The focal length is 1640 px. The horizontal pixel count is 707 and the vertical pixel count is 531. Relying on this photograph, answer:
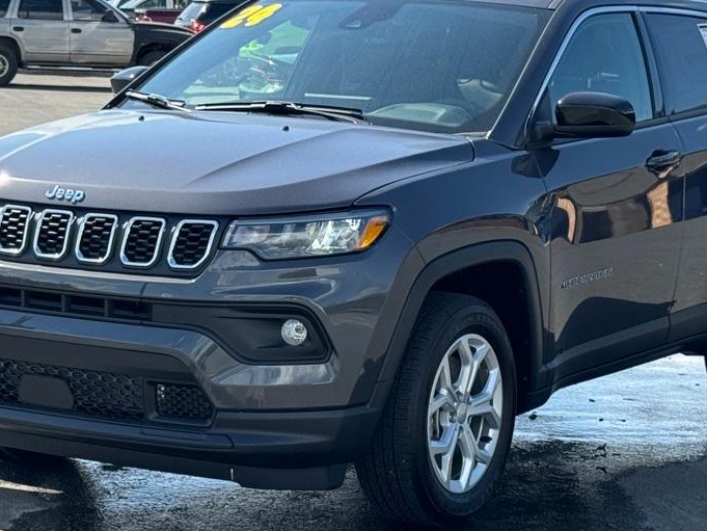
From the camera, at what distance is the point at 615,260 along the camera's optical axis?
6.01 m

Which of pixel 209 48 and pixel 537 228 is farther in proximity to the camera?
pixel 209 48

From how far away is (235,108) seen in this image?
5931 mm

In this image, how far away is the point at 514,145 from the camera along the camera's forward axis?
5.59 m

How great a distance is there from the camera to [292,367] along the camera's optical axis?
4722mm

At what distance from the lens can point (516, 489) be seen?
5.95 metres

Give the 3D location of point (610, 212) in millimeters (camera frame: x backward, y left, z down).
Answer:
(-5953, -934, -192)

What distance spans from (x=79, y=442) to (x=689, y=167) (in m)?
2.86

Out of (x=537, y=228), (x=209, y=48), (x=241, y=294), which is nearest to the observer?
(x=241, y=294)

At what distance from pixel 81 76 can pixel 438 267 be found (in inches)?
1129

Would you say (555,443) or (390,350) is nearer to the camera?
(390,350)

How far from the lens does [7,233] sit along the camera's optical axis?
16.3ft

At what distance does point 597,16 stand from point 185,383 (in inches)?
97.3

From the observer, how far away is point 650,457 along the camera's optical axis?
653cm

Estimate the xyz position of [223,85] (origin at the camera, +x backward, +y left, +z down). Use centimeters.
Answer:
(-620, 49, -68)

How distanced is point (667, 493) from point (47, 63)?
26652 millimetres

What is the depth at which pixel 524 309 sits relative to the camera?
5.55 meters

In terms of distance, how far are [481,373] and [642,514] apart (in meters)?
0.81

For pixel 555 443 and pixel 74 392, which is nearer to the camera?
pixel 74 392

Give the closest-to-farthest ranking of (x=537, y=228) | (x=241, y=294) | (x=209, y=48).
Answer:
(x=241, y=294), (x=537, y=228), (x=209, y=48)

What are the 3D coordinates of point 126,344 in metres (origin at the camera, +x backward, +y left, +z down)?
(-4.68, 0.65, 0.22)

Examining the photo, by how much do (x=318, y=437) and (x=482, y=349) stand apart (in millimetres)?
835

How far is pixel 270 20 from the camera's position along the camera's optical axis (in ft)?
21.5
